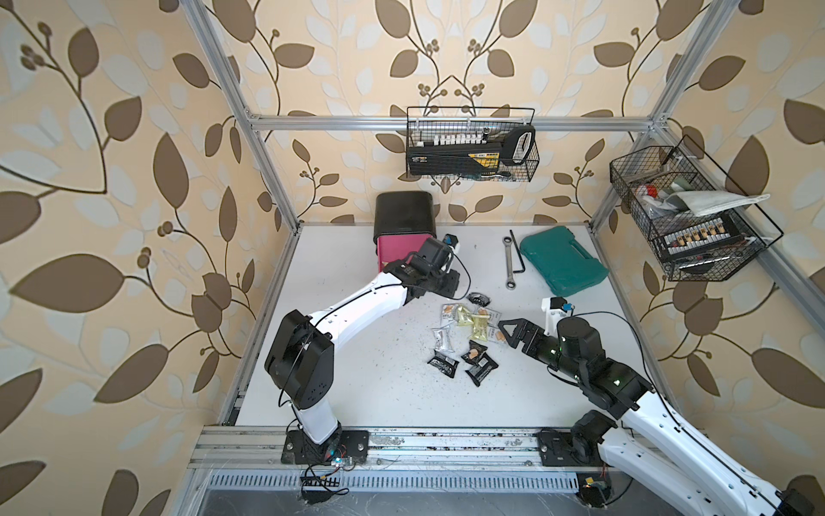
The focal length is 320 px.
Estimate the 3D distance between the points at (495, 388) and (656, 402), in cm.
40.4
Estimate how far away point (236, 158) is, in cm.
91.4
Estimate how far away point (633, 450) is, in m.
0.595
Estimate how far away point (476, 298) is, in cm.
99.3
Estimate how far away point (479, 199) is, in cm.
117.3
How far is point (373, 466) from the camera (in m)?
0.732
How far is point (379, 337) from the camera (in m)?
0.939
